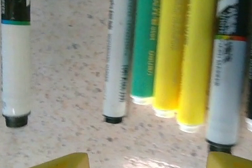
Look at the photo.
Depth-wise, along the approach, the black-ended pen near (x=17, y=67) lies in front of the fingers by 6.8cm.
For the TCP to aim directly at the black-ended pen near (x=17, y=67), the required in-plane correction is 7.6cm to the left and 0.6cm up.
